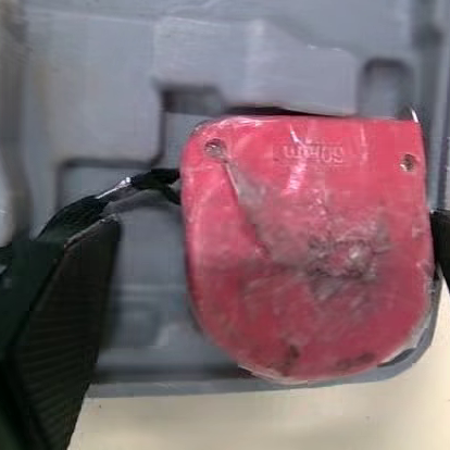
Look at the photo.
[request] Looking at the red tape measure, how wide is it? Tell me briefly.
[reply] Close to 5.2cm.
